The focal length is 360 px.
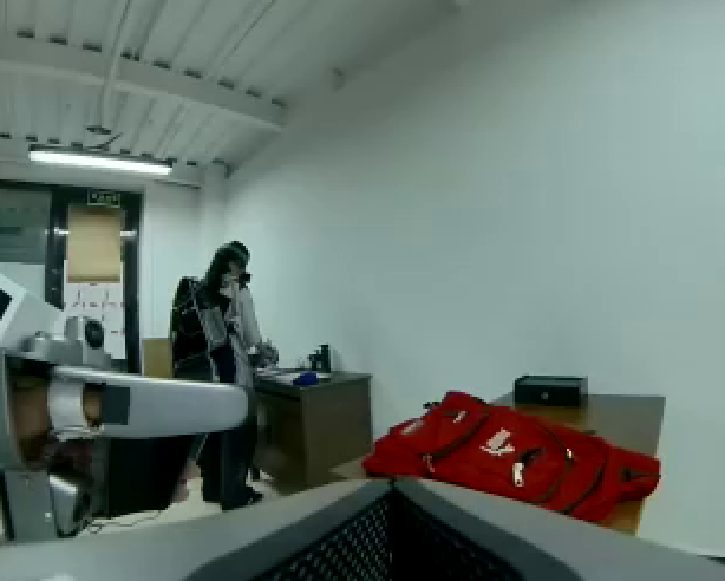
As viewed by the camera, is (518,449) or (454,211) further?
(454,211)

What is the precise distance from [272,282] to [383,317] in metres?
1.39

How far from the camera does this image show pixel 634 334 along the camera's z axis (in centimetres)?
105.5

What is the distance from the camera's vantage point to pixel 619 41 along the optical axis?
1.07m

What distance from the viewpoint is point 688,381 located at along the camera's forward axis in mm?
899

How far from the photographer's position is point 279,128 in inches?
121.07

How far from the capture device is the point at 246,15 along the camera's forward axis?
1.96 meters

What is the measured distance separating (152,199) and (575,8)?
4.58 metres

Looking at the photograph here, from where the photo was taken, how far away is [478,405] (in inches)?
29.05

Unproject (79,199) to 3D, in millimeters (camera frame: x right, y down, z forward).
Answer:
(-3403, -1116, 3678)

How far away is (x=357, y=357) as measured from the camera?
2.22m

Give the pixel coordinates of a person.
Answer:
(218,317)

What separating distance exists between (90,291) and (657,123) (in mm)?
5080

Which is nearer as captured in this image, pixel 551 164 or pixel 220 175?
pixel 551 164

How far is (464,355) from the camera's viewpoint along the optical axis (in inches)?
63.84

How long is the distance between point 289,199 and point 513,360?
7.335 ft

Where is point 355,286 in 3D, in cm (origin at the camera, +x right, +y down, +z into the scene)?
(-4.6, -2.4, 225.6)

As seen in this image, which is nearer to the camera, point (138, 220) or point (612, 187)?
point (612, 187)
